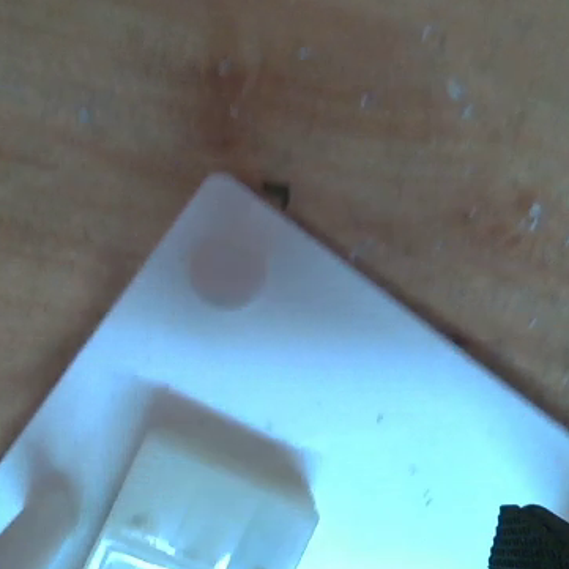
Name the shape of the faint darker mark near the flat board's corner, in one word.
Circle
Test item: indicate whether the white base plate at pixel [383, 391] is located left or right of the gripper.
right
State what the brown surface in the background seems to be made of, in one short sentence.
It seems to be made of wood.
I need the approach-axis distance from the fingertips to the white base plate at pixel [383, 391].
2.7 inches along the approach axis.
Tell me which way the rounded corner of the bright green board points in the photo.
The board with the rounded corner is white, not green, and that corner points toward the top of the photo.
